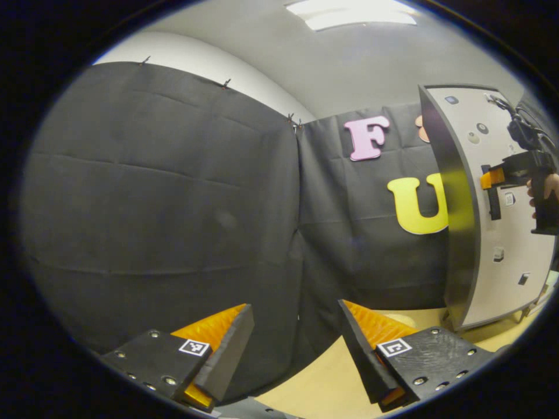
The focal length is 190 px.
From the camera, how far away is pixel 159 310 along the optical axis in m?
0.479

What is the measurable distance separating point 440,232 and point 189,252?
1.081 m

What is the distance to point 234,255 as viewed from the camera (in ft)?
2.530

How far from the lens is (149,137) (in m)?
0.550

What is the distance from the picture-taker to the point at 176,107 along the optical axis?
64.5 centimetres

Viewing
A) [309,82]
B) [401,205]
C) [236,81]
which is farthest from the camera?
[309,82]

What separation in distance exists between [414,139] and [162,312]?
58.89 inches

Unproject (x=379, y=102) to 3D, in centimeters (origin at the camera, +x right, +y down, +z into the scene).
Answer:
(135.5, -173.3, 191.6)

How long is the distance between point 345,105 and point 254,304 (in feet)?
9.355

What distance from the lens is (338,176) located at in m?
0.997

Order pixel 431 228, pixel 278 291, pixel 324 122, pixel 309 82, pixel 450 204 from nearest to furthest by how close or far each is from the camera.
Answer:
pixel 450 204, pixel 431 228, pixel 278 291, pixel 324 122, pixel 309 82

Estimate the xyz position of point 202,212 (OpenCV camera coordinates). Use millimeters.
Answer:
(-313, 11, 709)

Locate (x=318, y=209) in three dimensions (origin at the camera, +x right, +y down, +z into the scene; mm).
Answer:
(214, -2, 1014)

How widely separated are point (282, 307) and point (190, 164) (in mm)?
905

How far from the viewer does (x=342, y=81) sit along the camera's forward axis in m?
1.728

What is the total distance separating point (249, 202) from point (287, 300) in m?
0.624

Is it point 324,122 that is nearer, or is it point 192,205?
point 192,205

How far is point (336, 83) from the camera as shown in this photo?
178.8 centimetres

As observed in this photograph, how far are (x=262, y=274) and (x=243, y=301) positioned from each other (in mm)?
179

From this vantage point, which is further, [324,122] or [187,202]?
[324,122]

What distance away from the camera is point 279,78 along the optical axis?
1.837 meters

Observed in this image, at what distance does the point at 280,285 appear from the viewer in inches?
35.18
